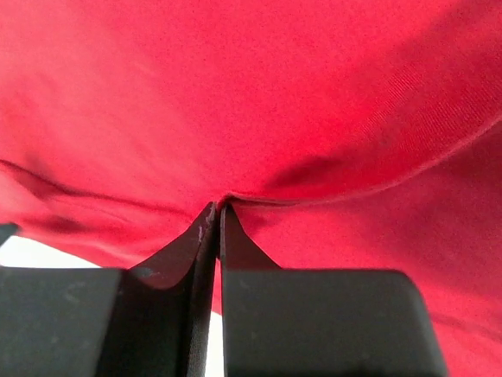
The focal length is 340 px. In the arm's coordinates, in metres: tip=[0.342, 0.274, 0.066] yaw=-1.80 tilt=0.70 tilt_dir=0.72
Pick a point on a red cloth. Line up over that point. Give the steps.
Red cloth: at (126, 95)
Going straight down, the gripper lands at: (274, 166)
Offset right in the picture ≈ -0.110 m
Offset up in the picture ≈ 0.023 m
Picture right, in the arm's axes = (cos(yaw), sin(yaw)) = (cos(-1.80), sin(-1.80)) = (-0.227, -0.974)
Picture up, in the arm's axes = (-sin(yaw), cos(yaw)) = (0.974, -0.227)
Move = offset right × picture right + offset up × picture up = -0.110 × (-0.227, -0.974) + 0.023 × (0.974, -0.227) = (0.047, 0.102) m
Goal = tip + move = (0.342, 0.274) + (0.047, 0.102) = (0.389, 0.376) m
Distance to move = √(0.047² + 0.102²) = 0.112 m
Lined up already (within 0.02 m)? 0.112 ≥ 0.02, so no
